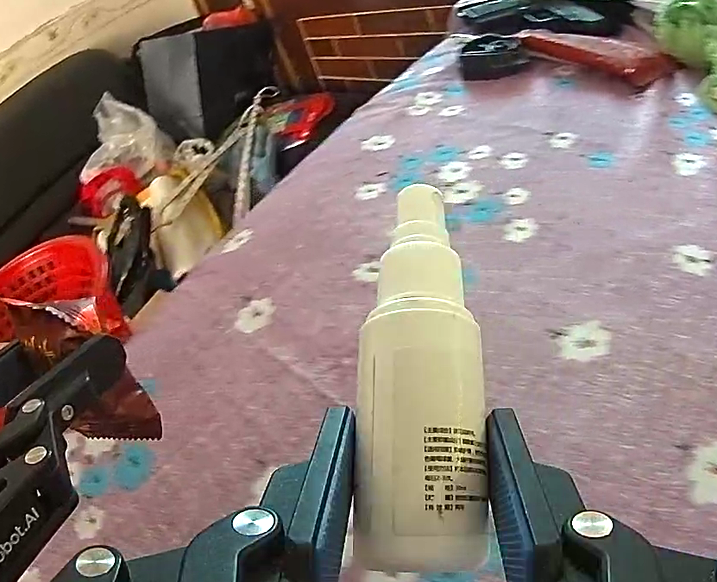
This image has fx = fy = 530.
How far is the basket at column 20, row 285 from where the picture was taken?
Estimated at 41.4 cm.
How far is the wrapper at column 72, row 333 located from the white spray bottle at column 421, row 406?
approx 13.8 cm
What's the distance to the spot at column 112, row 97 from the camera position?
Its depth is about 104.7 cm.
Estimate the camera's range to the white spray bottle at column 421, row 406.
I'd estimate 10.3 cm.
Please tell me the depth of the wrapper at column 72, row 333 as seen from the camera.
About 17.5 cm.
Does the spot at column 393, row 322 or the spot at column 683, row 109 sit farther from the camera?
The spot at column 683, row 109, by depth.
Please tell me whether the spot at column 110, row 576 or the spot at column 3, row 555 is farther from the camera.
The spot at column 3, row 555 is further away.
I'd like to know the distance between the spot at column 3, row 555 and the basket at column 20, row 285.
Approximately 39.5 cm.
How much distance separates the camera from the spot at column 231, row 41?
110.4 cm from the camera.
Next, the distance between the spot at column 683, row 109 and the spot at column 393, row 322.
Roughly 35.3 cm.
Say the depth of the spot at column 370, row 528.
Around 9.7 cm.
